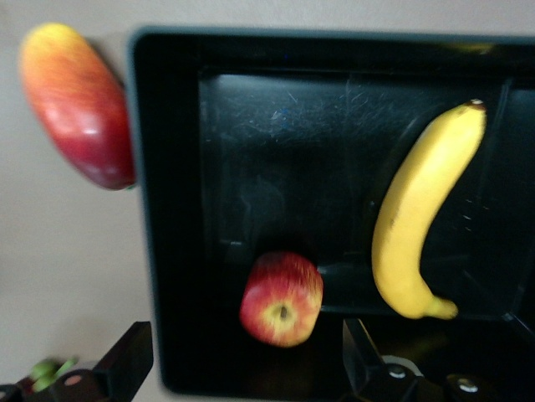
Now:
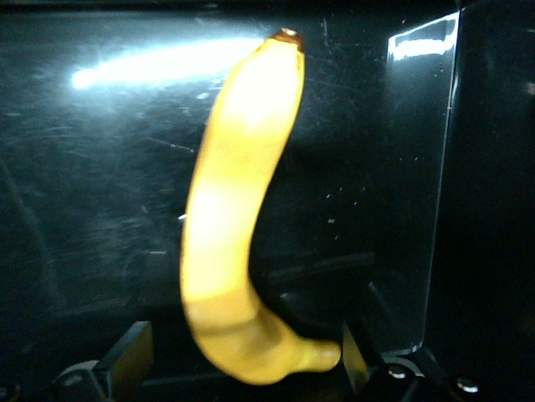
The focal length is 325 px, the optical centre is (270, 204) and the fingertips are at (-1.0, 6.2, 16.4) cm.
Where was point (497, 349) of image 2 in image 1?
out of view
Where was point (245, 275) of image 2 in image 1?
[421, 243]
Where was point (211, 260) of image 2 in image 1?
[408, 231]
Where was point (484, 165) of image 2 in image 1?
out of view
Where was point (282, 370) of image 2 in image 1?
[421, 312]
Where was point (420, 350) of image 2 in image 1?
[508, 317]
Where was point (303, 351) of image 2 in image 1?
[434, 302]
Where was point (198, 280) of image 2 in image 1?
[397, 241]
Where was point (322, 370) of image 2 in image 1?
[444, 318]
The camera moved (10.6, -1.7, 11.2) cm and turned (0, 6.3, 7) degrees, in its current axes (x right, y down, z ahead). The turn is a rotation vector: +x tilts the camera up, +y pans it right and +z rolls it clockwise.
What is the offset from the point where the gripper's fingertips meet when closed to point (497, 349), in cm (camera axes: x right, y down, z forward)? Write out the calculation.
Same point in image 1: out of view, so can't triangulate
Depth ≈ 16.1 cm
Right of the camera ≈ 11.4 cm
Down from the camera ≈ 7.3 cm
From the fingertips = (right, down, depth) − fingertips = (11.4, 7.3, 16.1) − (-1.0, 6.2, 16.4) = (12.4, 1.1, -0.3) cm
Between the fingers? no
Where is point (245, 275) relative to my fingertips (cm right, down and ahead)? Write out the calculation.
Same point in image 1: (421, 243)
Lens distortion: small
Without the rotation = (421, 243) rotated by (0, -6.3, -7) degrees = (383, 226)
Disparity in x = 383 − 245 = 138 px
Pixels from centre = 383 − 270 = 113 px
Depth = (focal length × move right − pixels from centre × move ahead) ÷ disparity = (325 × 10.6 − 113 × 11.2) ÷ 138 = (3445 − 1265.6) ÷ 138 = 2179.4 ÷ 138 = 15.8 cm
Right of the camera = (x − centre x) × depth ÷ focal length = (245 − 270) × 15.8 ÷ 325 = -1.2 cm
Down from the camera = (y − centre y) × depth ÷ focal length = (275 − 204) × 15.8 ÷ 325 = 3.5 cm
From the fingertips = (right, down, depth) − fingertips = (-1.2, 3.5, 15.8) − (-1.0, 6.2, 16.4) = (-0.2, -2.7, -0.6) cm
Between the fingers? no
